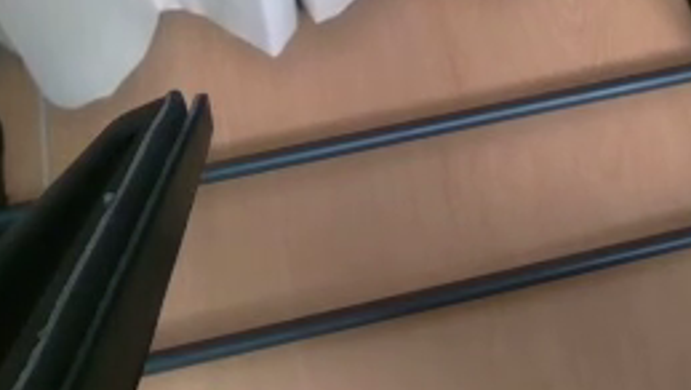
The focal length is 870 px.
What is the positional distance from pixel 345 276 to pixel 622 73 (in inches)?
13.72

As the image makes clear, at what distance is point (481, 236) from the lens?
0.810 meters

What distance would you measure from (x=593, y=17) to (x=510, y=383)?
1.290 feet

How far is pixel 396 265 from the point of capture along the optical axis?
2.645 ft

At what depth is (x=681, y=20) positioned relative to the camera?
877mm

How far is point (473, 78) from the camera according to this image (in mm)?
873

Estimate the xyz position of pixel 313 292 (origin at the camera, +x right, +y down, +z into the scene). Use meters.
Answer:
(-0.026, 0.087, 0.805)

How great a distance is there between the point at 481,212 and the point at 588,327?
0.474 feet

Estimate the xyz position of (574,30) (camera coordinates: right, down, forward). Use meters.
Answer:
(0.241, -0.173, 0.885)

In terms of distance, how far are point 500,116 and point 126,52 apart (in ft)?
1.212

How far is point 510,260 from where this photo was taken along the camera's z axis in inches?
31.45

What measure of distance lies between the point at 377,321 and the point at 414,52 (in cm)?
28.4

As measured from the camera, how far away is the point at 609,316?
0.771 meters

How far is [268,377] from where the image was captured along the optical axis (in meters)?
0.780

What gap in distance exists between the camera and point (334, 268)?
2.660 ft

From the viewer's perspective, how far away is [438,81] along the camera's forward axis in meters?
0.877

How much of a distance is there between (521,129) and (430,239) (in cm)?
14.6

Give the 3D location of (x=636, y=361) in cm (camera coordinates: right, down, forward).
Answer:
(25.8, 14.8, 75.3)
